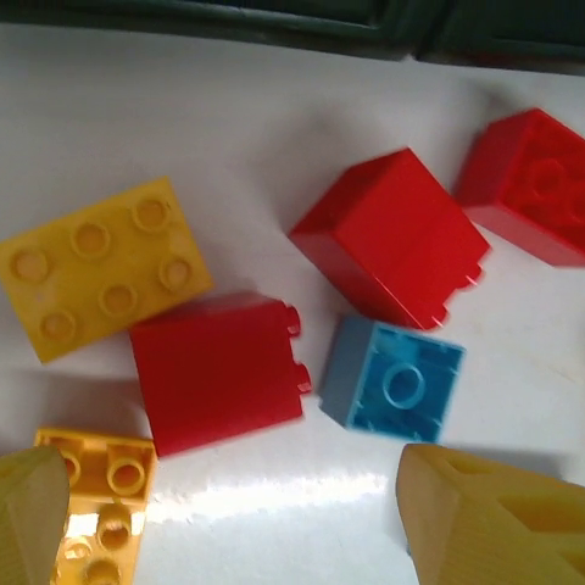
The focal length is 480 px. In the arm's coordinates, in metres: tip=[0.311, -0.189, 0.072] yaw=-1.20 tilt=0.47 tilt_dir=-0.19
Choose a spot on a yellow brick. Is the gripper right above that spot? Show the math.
Yellow brick: at (110, 469)
Going straight down, the gripper lands at: (206, 430)
Offset right in the picture ≈ -0.024 m
Offset up in the picture ≈ -0.011 m
Picture right, in the arm's axes = (cos(yaw), sin(yaw)) = (cos(-1.20), sin(-1.20)) = (0.362, -0.932)
Picture up, in the arm's axes = (-sin(yaw), cos(yaw)) = (0.932, 0.362)
Move = offset right × picture right + offset up × picture up = -0.024 × (0.362, -0.932) + (-0.011) × (0.932, 0.362) = (-0.019, 0.018) m
Goal = tip + move = (0.311, -0.189) + (-0.019, 0.018) = (0.292, -0.171) m
Length of the move = √((-0.019)² + 0.018²) = 0.026 m
Lined up (within 0.02 m)? 0.026 ≥ 0.02, so no
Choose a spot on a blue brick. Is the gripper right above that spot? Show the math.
Blue brick: at (389, 380)
Going straight down, the gripper lands at: (206, 430)
Offset right in the picture ≈ 0.057 m
Offset up in the picture ≈ 0.006 m
Picture right, in the arm's axes = (cos(yaw), sin(yaw)) = (cos(-1.20), sin(-1.20)) = (0.362, -0.932)
Picture up, in the arm's axes = (-sin(yaw), cos(yaw)) = (0.932, 0.362)
Move = offset right × picture right + offset up × picture up = 0.057 × (0.362, -0.932) + 0.006 × (0.932, 0.362) = (0.026, -0.051) m
Goal = tip + move = (0.311, -0.189) + (0.026, -0.051) = (0.337, -0.240) m
Length of the move = √(0.026² + (-0.051)²) = 0.057 m
Lined up (within 0.02 m)? 0.057 ≥ 0.02, so no
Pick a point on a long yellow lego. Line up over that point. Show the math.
Long yellow lego: at (116, 262)
Going straight down, the gripper lands at: (206, 430)
Offset right in the picture ≈ -0.020 m
Offset up in the picture ≈ 0.041 m
Picture right, in the arm's axes = (cos(yaw), sin(yaw)) = (cos(-1.20), sin(-1.20)) = (0.362, -0.932)
Picture up, in the arm's axes = (-sin(yaw), cos(yaw)) = (0.932, 0.362)
Move = offset right × picture right + offset up × picture up = -0.020 × (0.362, -0.932) + 0.041 × (0.932, 0.362) = (0.031, 0.033) m
Goal = tip + move = (0.311, -0.189) + (0.031, 0.033) = (0.342, -0.156) m
Length of the move = √(0.031² + 0.033²) = 0.045 m
Lined up to begin with (within 0.02 m)? 0.045 ≥ 0.02, so no
